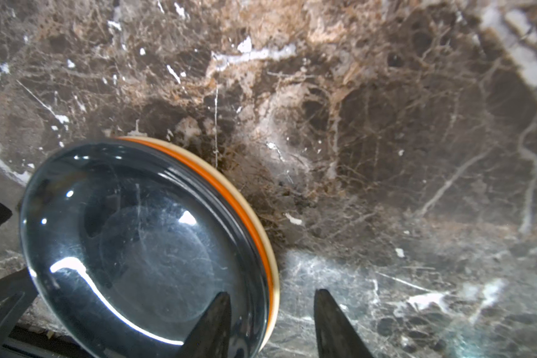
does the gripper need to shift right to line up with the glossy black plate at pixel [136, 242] No
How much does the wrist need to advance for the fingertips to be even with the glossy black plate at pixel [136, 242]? Roughly 4 centimetres.
